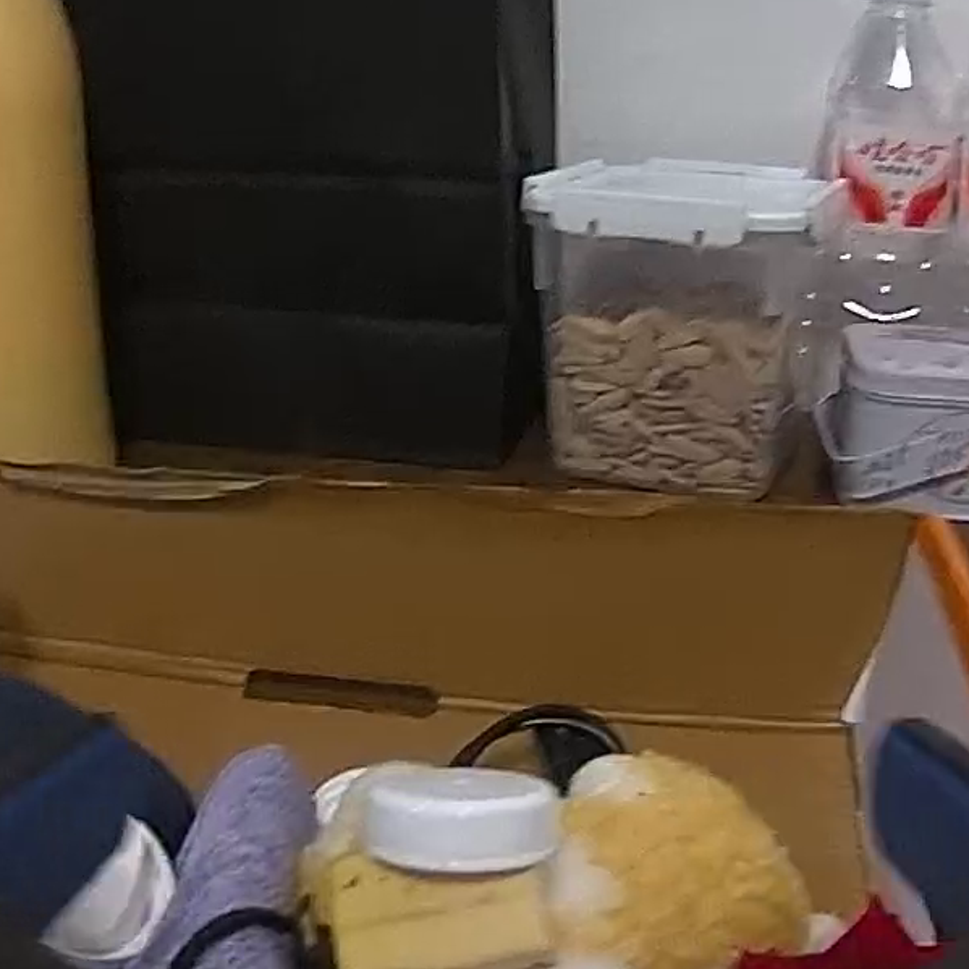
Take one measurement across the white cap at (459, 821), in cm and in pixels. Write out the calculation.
Actual span ~ 3.0 cm
Opposite edges: (362, 818), (559, 825)
Span in the image = sqrt((559 - 362)**2 + (825 - 818)**2) = 197 px
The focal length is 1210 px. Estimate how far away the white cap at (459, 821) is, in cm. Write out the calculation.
Distance = focal length * actual span / span in the image = 1210 * 3.0 / 197 = 18.4 cm
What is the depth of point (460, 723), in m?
0.336
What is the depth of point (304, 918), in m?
0.168
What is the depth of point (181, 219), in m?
0.531
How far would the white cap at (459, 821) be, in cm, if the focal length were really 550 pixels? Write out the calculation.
Distance = focal length * actual span / span in the image = 550 * 3.0 / 197 = 8.4 cm
